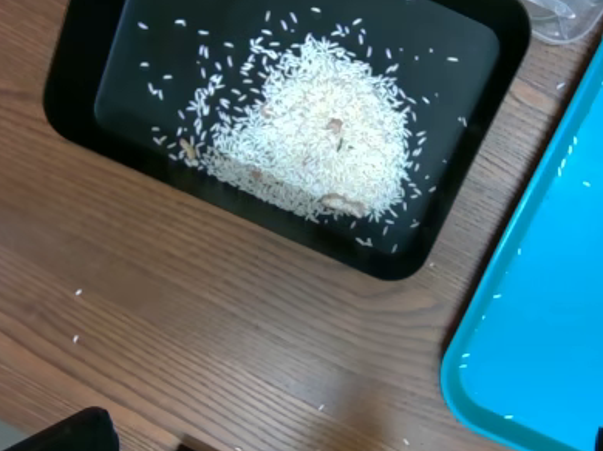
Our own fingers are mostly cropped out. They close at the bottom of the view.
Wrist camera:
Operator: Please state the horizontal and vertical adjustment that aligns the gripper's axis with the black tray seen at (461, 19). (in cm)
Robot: right 6.6, up 7.0
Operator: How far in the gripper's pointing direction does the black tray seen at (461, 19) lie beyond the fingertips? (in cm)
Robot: 28.8
